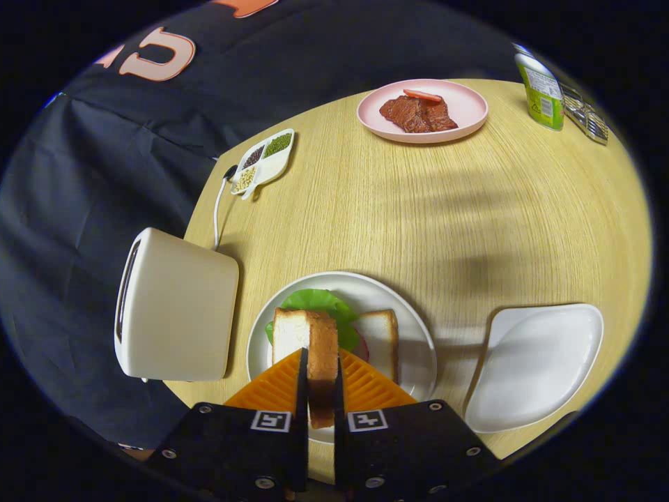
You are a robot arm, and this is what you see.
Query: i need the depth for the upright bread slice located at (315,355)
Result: 10.8 cm.
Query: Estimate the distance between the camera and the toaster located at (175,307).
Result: 21.1 cm.
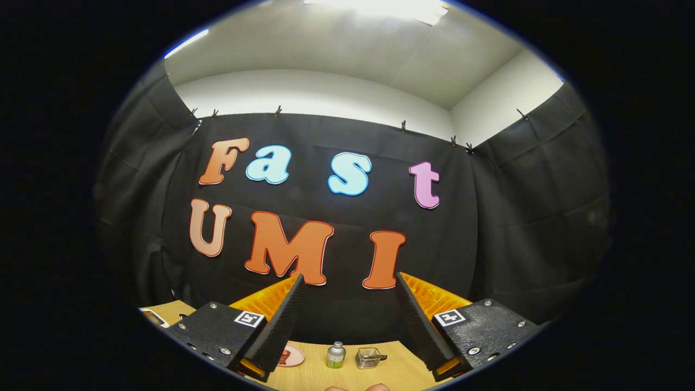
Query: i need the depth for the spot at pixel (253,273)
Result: 61.8 cm.
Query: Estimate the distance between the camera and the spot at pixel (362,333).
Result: 58.7 cm.
